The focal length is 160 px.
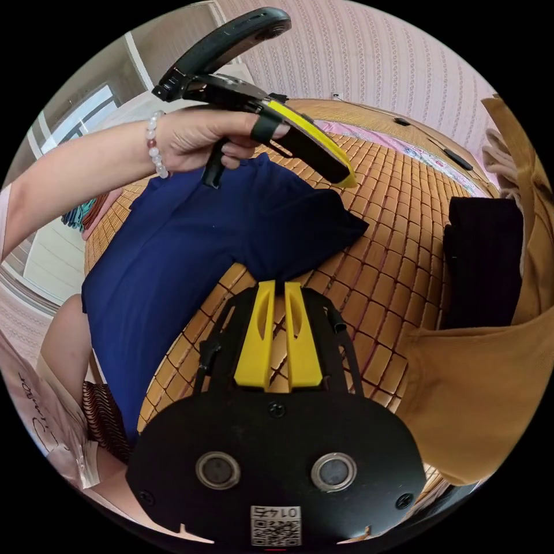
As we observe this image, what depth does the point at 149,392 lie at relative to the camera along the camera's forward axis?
144 millimetres

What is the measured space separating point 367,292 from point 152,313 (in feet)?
0.86

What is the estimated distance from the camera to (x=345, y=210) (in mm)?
198

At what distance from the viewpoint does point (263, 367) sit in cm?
6.3

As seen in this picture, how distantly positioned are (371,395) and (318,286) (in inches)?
4.89

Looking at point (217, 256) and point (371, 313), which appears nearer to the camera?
point (371, 313)

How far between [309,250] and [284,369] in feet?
0.43

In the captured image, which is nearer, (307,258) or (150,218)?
(307,258)

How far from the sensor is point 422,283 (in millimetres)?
147

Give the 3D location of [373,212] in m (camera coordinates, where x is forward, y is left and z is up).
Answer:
(0.196, -0.137, 0.101)

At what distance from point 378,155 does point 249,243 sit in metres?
0.37

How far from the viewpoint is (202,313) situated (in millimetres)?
175

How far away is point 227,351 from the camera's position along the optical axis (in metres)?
0.07

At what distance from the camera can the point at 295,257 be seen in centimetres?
18.4

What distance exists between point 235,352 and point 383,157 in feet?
1.49

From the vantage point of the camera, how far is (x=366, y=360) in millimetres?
131

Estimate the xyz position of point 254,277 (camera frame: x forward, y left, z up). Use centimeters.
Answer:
(18.2, 2.6, 0.6)

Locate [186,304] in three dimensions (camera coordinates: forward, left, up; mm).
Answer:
(177, 110, -26)

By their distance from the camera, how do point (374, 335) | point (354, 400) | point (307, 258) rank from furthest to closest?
point (307, 258) → point (374, 335) → point (354, 400)

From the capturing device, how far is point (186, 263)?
20.1 cm

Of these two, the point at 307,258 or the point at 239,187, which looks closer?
the point at 307,258

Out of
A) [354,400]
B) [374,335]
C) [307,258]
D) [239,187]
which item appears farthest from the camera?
[239,187]

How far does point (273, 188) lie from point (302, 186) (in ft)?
0.16
